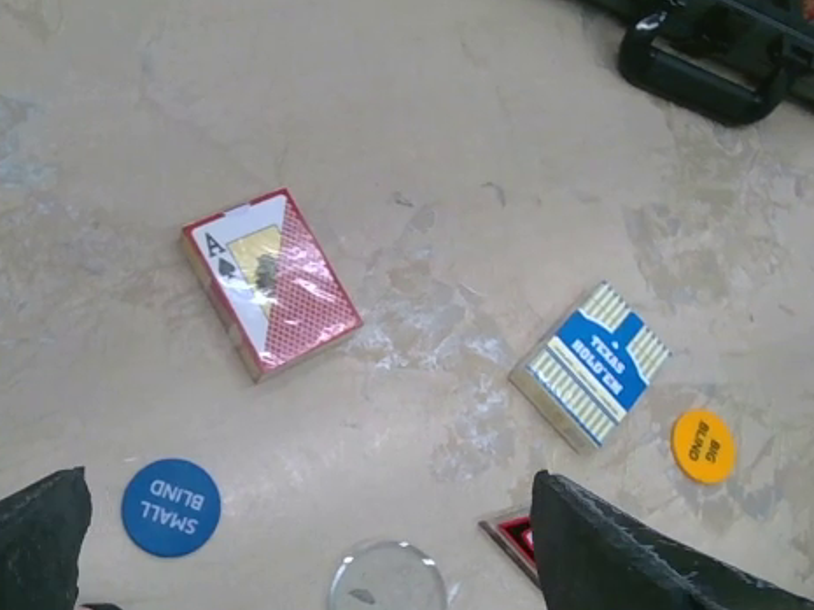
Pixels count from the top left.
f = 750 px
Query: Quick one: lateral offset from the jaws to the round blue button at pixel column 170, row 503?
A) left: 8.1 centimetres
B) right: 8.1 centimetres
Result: A
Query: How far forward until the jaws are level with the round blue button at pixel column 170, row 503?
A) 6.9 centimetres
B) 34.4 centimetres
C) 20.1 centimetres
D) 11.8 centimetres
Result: D
